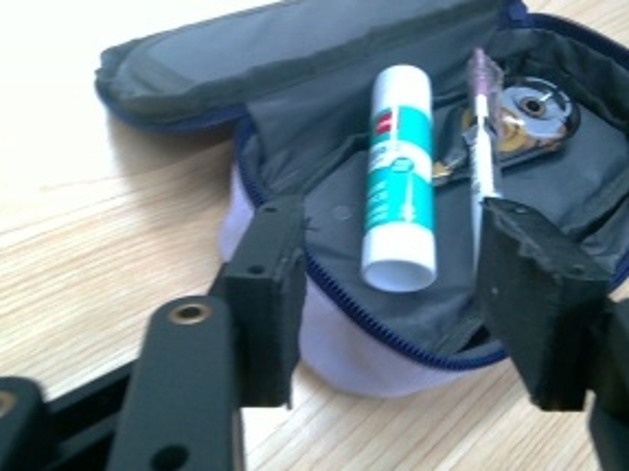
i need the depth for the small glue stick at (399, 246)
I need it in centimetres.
The small glue stick at (399, 246) sits about 15.7 cm away.
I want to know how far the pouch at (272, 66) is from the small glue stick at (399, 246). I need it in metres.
Around 0.084 m, point to point.
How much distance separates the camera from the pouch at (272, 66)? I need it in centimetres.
I'd estimate 18.0 cm.
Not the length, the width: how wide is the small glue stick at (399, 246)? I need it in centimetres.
I'd estimate 2.3 cm.
